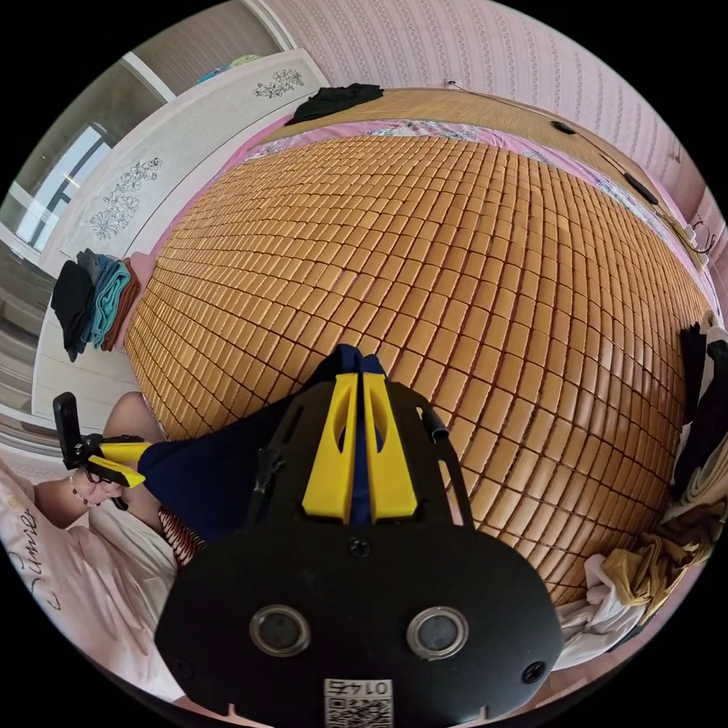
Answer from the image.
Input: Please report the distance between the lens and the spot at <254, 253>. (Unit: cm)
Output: Depth: 39.1 centimeters.
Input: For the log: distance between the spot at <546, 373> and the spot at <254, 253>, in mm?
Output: The distance is about 530 millimeters.
